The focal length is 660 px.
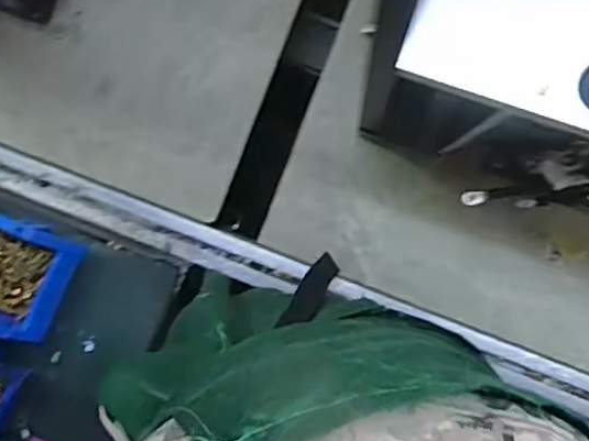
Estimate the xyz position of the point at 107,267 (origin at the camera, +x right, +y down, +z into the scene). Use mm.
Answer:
(-192, 48, 687)

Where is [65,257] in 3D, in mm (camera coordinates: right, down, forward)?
(-224, 36, 655)

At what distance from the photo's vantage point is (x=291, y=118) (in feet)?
2.306

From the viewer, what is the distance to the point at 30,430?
2.250ft

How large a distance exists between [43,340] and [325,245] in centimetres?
30.2

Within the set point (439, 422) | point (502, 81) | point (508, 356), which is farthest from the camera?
point (508, 356)

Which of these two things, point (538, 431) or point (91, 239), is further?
point (91, 239)

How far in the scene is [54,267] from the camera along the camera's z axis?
652mm

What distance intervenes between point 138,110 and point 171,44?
0.080m

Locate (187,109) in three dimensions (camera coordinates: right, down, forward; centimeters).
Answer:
(-11.5, -12.1, 71.0)

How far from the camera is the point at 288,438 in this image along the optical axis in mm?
254

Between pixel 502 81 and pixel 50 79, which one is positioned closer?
pixel 502 81

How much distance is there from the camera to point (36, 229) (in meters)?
0.641

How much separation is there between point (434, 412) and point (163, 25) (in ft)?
1.856

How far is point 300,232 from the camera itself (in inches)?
27.64

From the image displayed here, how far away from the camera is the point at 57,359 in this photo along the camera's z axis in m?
0.690

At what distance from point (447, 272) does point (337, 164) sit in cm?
15.9

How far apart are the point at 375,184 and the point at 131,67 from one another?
11.61 inches

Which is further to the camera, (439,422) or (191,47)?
(191,47)

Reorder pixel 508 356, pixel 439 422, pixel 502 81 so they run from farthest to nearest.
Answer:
pixel 508 356 > pixel 502 81 > pixel 439 422

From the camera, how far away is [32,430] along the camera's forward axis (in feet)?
2.256

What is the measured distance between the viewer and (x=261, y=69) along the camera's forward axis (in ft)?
2.317

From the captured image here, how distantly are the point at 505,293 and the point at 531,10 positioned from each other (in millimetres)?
361
